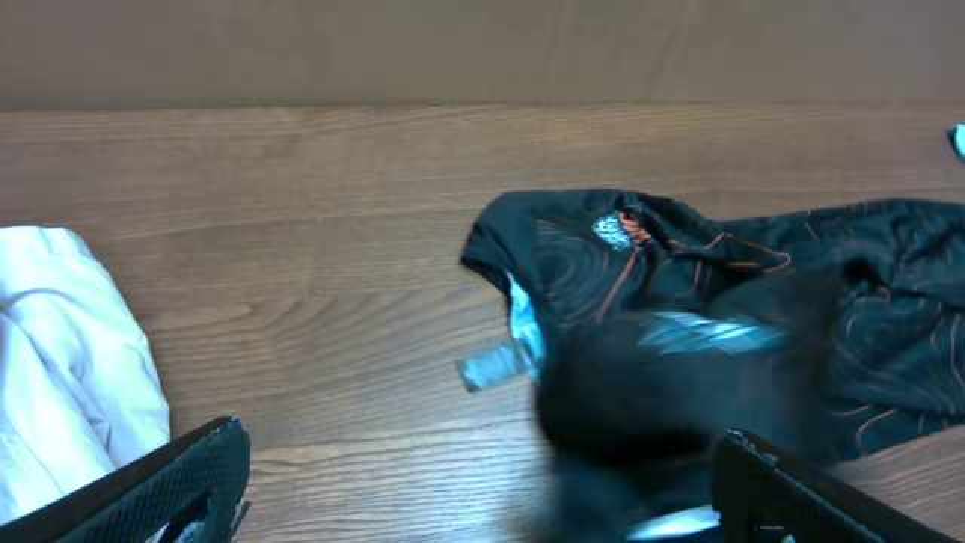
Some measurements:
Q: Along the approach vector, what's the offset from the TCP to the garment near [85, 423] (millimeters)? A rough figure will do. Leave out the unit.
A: 146
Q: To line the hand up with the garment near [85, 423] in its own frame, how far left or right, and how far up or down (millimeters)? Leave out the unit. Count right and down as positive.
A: [-235, 133]
